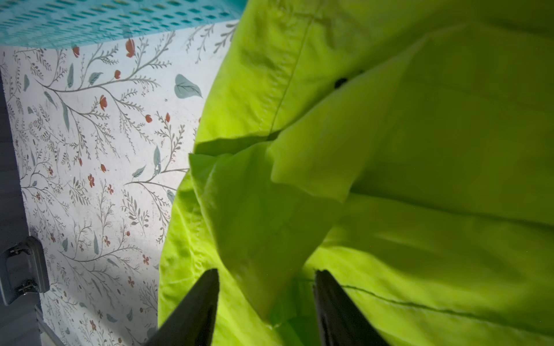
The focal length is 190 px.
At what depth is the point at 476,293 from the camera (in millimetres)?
85

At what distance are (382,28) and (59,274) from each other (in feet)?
1.928

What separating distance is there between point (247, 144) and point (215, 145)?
2.4 cm

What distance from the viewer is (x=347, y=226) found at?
0.339ft

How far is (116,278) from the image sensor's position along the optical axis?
0.270 metres

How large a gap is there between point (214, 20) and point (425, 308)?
0.650 ft

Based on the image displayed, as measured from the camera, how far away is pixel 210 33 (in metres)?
0.147

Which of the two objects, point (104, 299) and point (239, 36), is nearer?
point (239, 36)

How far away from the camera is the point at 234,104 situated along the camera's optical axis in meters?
0.119

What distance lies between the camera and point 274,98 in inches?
4.45

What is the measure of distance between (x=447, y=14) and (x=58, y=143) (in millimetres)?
445

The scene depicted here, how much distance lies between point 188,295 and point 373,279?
0.093 m

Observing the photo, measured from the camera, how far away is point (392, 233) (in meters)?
0.095

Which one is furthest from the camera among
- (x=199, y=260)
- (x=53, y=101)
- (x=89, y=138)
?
(x=53, y=101)

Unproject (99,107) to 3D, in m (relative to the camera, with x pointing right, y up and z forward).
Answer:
(-0.200, 0.069, 0.228)

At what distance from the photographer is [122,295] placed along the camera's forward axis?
0.270 metres

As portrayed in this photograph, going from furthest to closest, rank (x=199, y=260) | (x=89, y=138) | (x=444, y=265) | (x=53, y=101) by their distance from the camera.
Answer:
(x=53, y=101)
(x=89, y=138)
(x=199, y=260)
(x=444, y=265)

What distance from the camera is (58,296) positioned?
0.390 meters

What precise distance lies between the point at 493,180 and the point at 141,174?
0.266 m

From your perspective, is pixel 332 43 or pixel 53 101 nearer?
pixel 332 43

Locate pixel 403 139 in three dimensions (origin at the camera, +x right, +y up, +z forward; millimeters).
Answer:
(63, 14, 91)

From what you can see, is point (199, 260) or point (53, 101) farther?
point (53, 101)

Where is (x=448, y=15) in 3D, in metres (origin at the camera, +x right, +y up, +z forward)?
(0.074, 0.059, 0.080)
